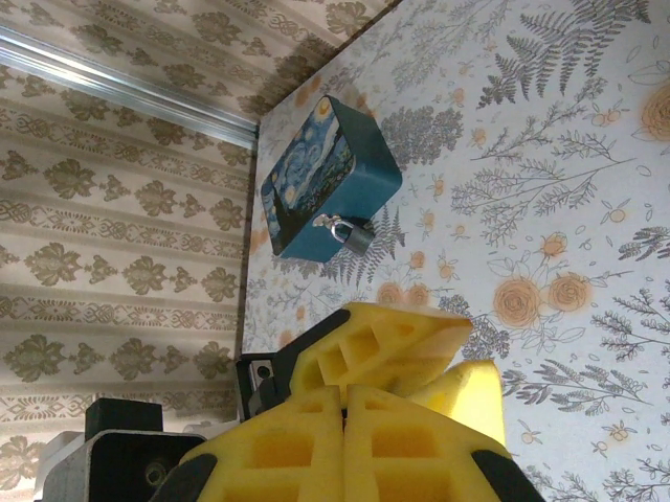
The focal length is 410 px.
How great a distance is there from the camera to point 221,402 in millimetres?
756

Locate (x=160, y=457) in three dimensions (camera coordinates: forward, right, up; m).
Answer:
(0.127, -0.056, -0.065)

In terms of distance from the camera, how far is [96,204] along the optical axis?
680 millimetres

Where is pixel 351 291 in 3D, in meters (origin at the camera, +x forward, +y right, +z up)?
(0.506, 0.016, -0.050)

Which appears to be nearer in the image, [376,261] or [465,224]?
[465,224]

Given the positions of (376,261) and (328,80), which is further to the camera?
(328,80)

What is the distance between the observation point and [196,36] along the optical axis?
24.37 inches

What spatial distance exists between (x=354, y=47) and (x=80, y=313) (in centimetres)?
58.7

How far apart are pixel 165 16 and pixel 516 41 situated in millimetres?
484

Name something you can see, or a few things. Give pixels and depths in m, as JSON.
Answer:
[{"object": "blue painted tin box", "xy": [315, 188], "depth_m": 0.468}, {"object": "padlock", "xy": [351, 235], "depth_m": 0.478}]

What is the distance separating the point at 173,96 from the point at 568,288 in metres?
0.731

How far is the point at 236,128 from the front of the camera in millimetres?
843

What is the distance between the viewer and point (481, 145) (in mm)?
389

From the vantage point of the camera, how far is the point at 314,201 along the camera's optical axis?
466 mm

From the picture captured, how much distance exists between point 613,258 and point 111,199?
0.718 metres

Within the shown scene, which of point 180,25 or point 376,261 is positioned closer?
point 376,261

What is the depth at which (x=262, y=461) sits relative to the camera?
70 millimetres

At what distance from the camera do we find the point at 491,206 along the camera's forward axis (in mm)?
369
